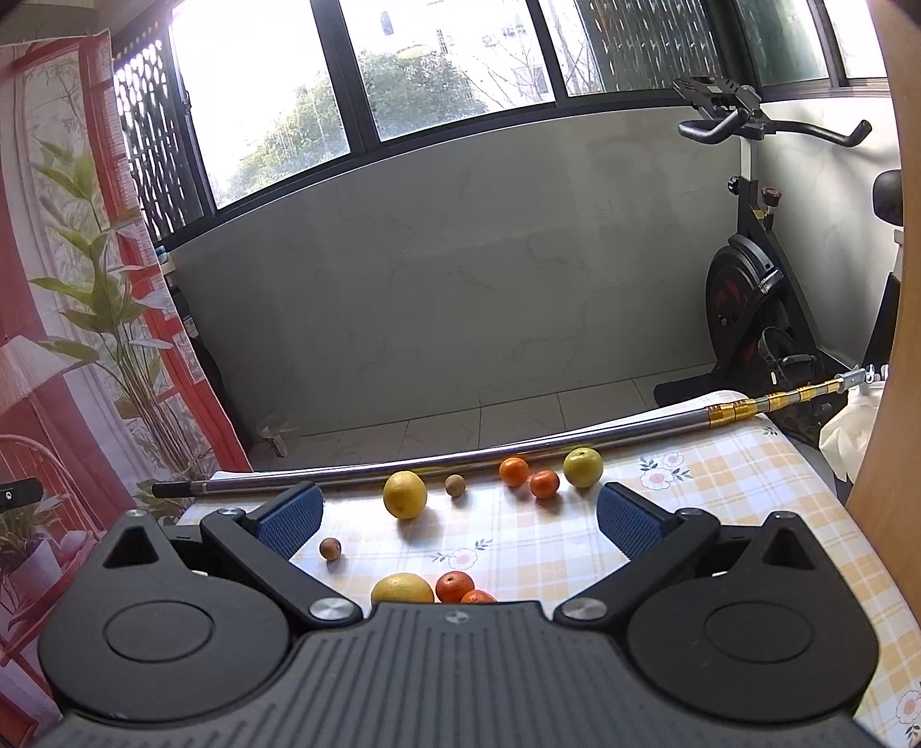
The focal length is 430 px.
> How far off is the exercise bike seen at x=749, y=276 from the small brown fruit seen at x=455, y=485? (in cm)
Just about 99.8 centimeters.
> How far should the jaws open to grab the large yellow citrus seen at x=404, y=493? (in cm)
5.3 centimeters, roughly.
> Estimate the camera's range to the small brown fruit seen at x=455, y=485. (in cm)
Close to 52.7 centimeters.
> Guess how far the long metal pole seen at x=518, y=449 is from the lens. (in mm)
Its depth is about 549 millimeters.
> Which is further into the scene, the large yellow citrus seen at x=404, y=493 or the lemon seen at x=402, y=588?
The large yellow citrus is further away.
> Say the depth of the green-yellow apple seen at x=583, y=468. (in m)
Somewhere near 0.467 meters.
